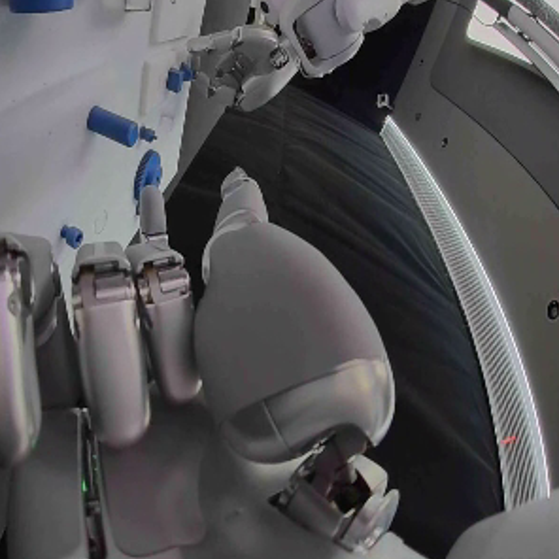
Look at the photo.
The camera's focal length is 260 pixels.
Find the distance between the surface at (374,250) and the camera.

Estimated at 1.31 m.

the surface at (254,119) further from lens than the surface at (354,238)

Yes.

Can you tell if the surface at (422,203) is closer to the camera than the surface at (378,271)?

No.

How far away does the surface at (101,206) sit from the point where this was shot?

Around 0.20 m.

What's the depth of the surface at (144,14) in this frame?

About 0.15 m.

